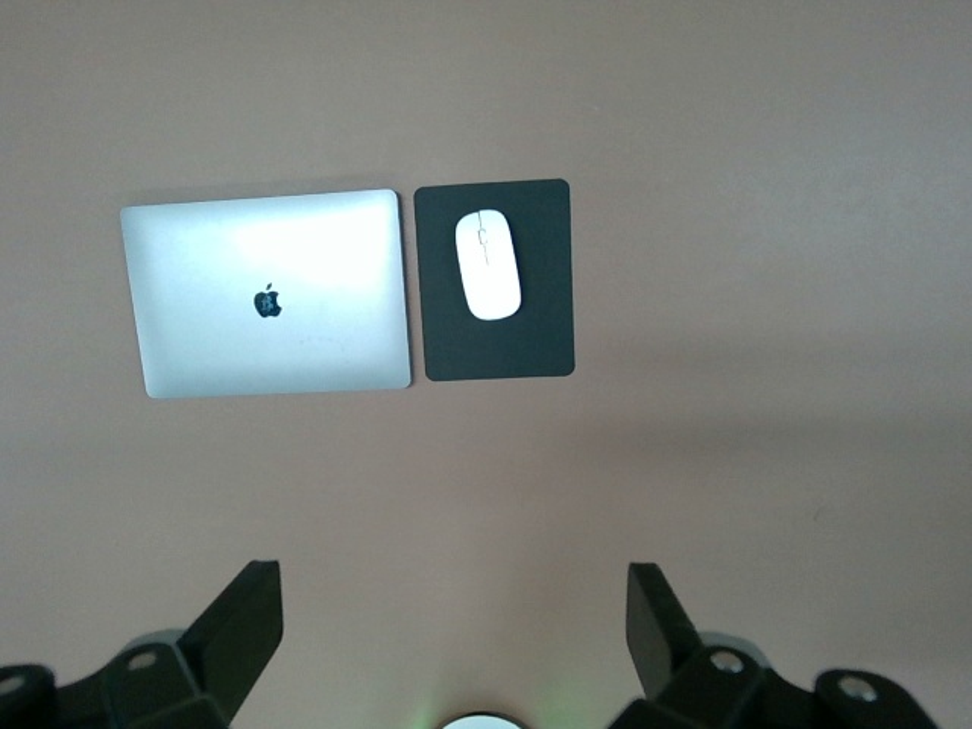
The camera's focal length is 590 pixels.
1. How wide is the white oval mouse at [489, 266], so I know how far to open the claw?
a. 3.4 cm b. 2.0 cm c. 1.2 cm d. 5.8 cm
d. 5.8 cm
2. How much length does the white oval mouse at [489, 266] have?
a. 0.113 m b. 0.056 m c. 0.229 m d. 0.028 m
a. 0.113 m
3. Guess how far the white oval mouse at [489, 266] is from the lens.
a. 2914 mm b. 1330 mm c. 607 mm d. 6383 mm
c. 607 mm
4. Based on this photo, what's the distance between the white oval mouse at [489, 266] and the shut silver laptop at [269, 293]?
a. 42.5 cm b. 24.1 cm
b. 24.1 cm
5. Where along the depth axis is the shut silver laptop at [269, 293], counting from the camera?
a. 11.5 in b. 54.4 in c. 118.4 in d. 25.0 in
d. 25.0 in
